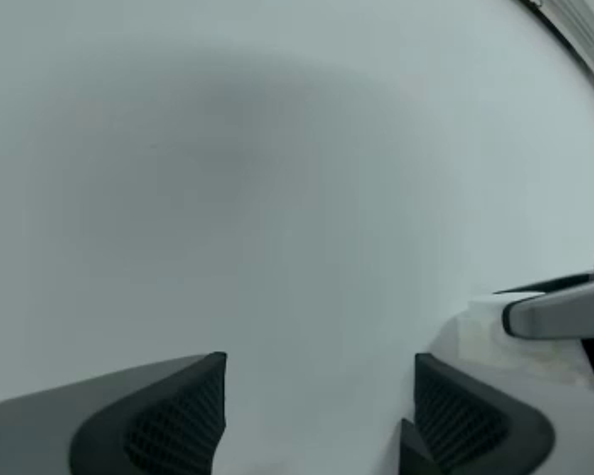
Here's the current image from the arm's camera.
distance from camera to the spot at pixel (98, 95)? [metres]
Approx. 0.148 metres.
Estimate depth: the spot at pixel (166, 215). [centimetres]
Approx. 14.6 centimetres.
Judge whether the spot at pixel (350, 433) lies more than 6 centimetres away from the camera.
Yes.
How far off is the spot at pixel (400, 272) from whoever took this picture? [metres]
Approx. 0.175 metres.
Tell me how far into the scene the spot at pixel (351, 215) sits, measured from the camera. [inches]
Approx. 6.9 inches.
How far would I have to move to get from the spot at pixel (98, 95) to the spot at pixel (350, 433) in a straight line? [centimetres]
Approx. 29.3 centimetres.
